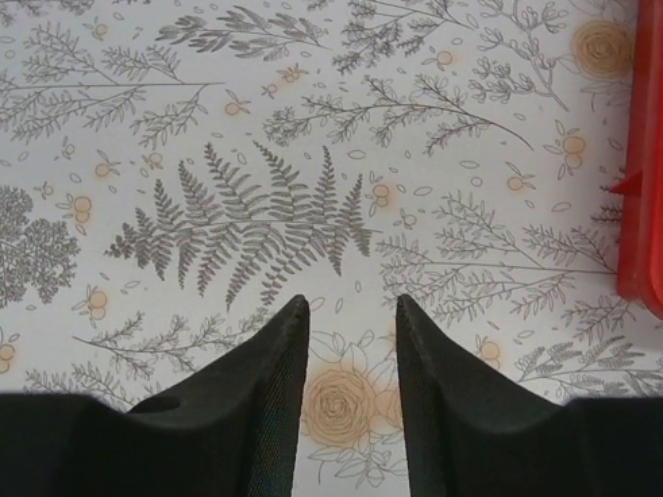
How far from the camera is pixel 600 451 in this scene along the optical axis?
3.1 cm

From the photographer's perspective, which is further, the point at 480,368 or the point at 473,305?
the point at 473,305

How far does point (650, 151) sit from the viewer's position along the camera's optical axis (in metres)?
0.226

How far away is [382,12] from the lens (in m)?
0.331

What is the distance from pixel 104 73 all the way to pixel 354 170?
0.571ft

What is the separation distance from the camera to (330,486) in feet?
0.936

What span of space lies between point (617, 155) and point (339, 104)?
6.58 inches

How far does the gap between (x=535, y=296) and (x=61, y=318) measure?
27.3 cm

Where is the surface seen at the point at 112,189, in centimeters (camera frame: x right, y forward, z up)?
(-13.3, 32.8, 3.6)

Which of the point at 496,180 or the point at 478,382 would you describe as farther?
the point at 496,180

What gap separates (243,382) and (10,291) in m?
0.296

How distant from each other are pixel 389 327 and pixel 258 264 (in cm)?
8.4

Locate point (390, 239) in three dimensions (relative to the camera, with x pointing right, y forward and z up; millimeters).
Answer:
(34, 305, 5)

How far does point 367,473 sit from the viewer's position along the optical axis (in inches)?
11.21

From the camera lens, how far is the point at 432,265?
0.985ft

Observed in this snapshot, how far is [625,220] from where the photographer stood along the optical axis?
0.936ft

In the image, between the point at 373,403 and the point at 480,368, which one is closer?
the point at 480,368

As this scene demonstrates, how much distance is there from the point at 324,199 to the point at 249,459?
0.252 m

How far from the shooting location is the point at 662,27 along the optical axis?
231 millimetres

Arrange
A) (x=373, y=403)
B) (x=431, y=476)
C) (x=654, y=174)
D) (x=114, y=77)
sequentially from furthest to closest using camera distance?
(x=114, y=77) → (x=373, y=403) → (x=654, y=174) → (x=431, y=476)

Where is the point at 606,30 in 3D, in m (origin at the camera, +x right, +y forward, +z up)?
(0.169, 0.314, 0.134)

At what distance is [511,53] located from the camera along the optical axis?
1.041 feet

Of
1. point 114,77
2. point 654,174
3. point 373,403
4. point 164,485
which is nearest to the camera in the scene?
point 164,485
